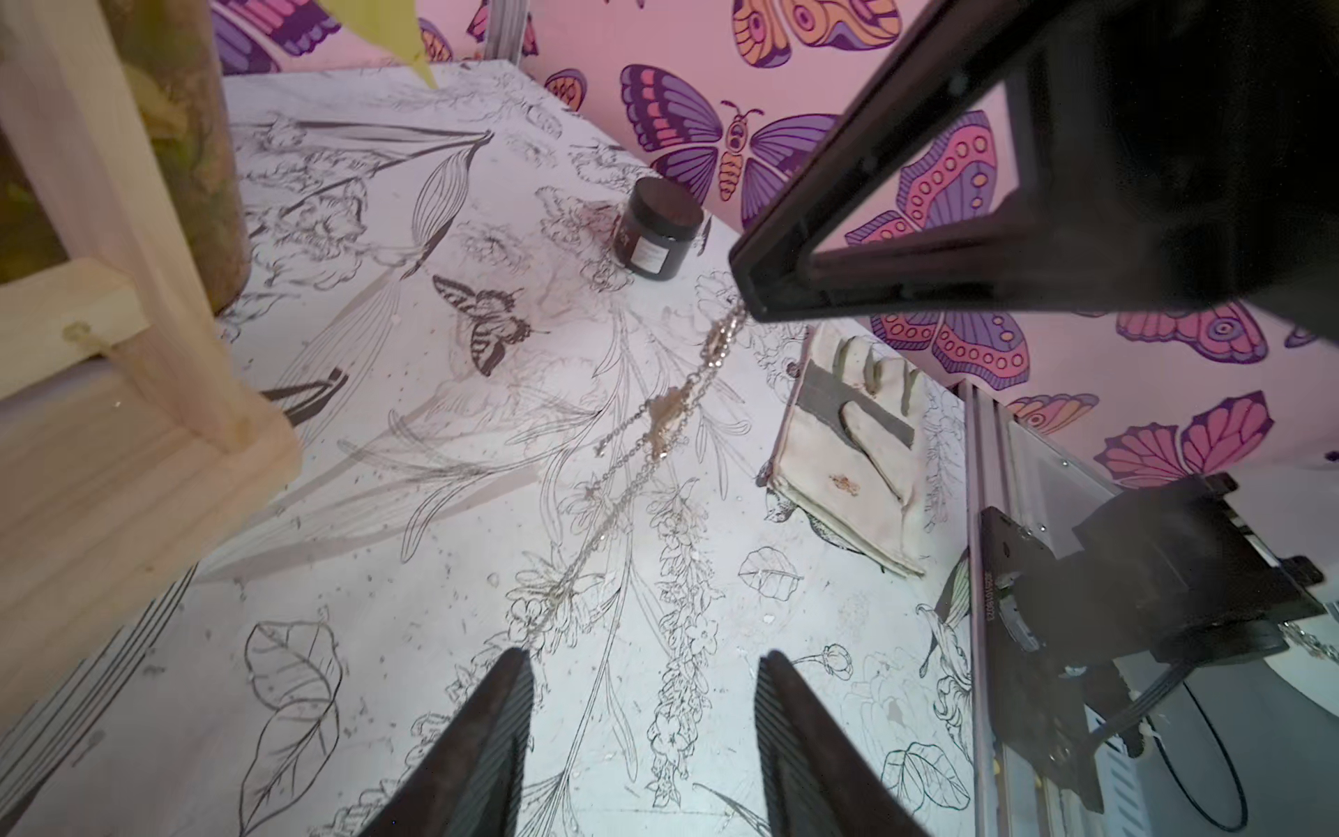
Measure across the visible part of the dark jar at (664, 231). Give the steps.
True span ≈ 6.8 cm
Edge pixels: (623, 211), (691, 245)
Span in pixels = √((691 − 623)² + (245 − 211)²) = 76 px
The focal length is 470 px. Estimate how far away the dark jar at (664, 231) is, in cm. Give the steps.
Distance = focal length × true span ÷ span in pixels = 470 × 6.8 ÷ 76 = 42.1 cm
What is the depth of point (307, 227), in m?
0.322
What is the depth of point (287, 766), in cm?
17.2
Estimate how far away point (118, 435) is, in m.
0.199
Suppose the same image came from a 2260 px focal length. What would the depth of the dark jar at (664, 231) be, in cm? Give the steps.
Distance = focal length × true span ÷ span in pixels = 2260 × 6.8 ÷ 76 = 202.2 cm
